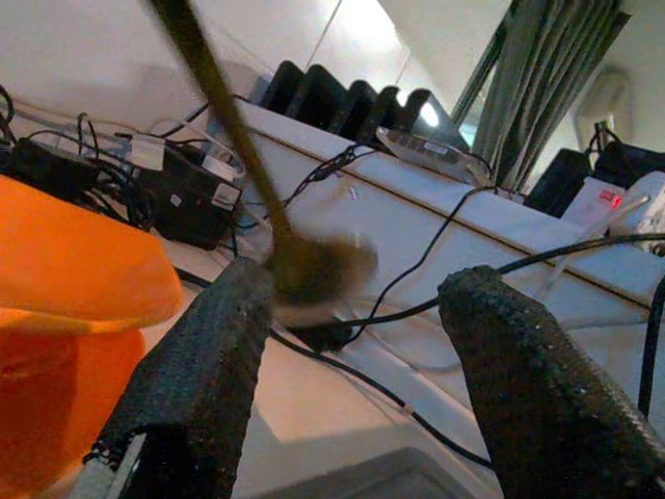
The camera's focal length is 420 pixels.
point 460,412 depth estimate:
39.9cm
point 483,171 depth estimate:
42.5cm
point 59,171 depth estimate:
40.9cm
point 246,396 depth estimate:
7.7cm
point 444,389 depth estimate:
41.5cm
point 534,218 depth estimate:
38.9cm
